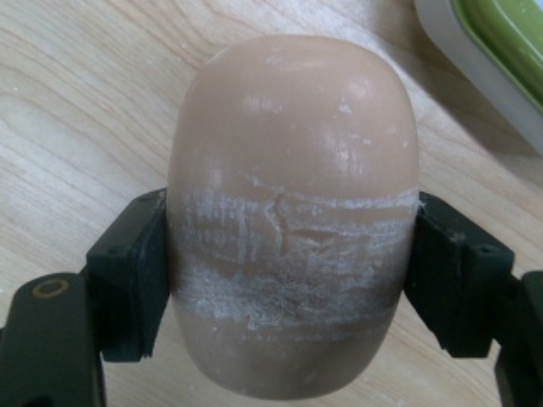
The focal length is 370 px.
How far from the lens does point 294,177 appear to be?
0.223ft

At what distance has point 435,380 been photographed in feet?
0.535

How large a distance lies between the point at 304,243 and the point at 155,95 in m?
0.077

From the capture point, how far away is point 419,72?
12.1 cm

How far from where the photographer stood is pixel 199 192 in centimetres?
7.2

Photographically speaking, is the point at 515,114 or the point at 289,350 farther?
the point at 515,114

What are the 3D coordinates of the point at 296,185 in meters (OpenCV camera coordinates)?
(0.004, -0.003, 0.068)

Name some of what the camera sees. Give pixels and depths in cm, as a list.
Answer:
- soap bar [291, 211]: 6.9 cm

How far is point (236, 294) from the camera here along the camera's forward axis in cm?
7.5

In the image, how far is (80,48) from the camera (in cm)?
11.2

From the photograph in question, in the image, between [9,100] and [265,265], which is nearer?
[265,265]

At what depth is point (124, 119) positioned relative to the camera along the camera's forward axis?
0.393 ft

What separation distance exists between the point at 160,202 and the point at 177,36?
0.189 feet

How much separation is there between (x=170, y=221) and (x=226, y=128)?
0.025m

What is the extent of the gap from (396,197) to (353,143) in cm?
1.5

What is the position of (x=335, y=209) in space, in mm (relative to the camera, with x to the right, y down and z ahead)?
(12, 1, 70)

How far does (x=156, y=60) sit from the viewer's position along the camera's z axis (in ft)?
0.376
